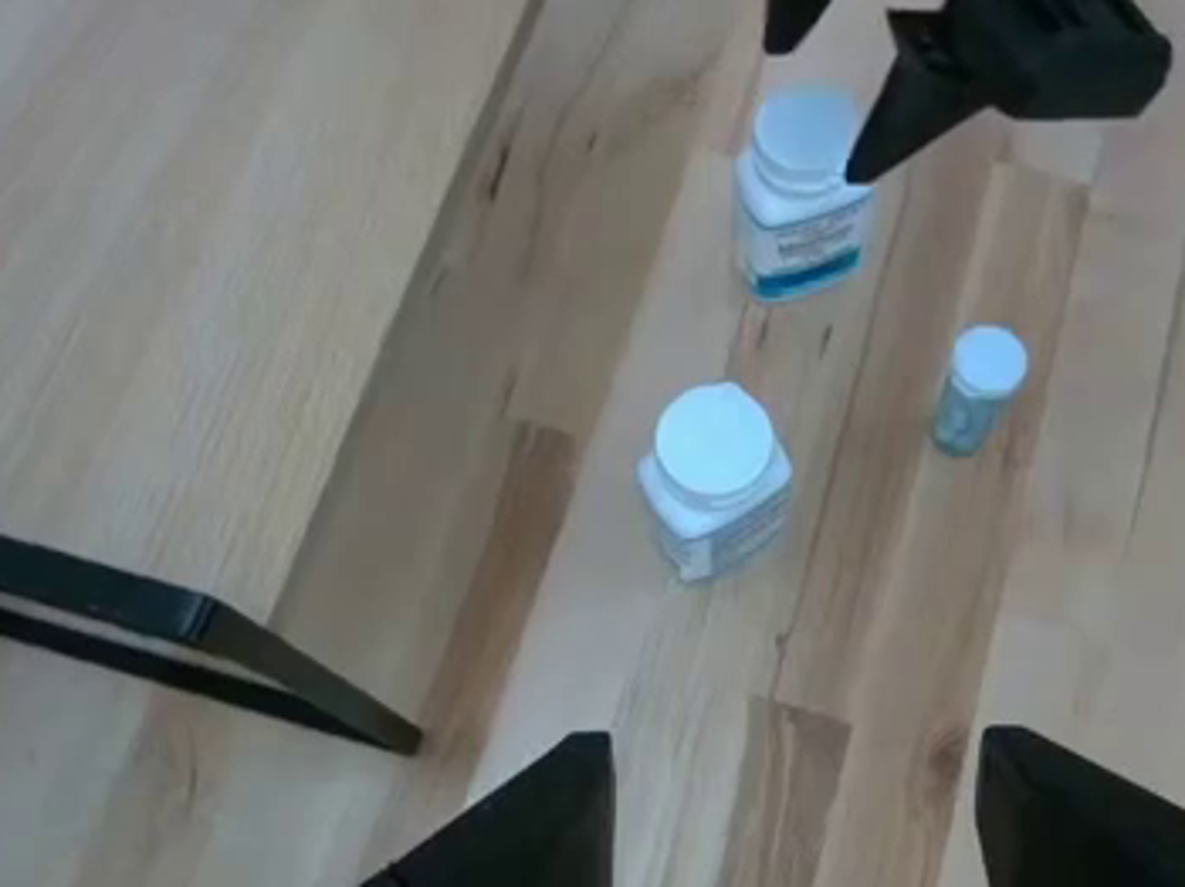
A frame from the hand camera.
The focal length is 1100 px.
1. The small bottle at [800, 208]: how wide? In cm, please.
about 4.9 centimetres
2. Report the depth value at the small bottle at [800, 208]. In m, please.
about 0.409 metres
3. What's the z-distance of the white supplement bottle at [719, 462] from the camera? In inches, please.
about 14.2 inches
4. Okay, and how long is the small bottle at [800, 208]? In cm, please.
about 8.3 centimetres
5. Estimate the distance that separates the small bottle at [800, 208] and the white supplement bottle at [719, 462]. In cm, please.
about 11.7 centimetres
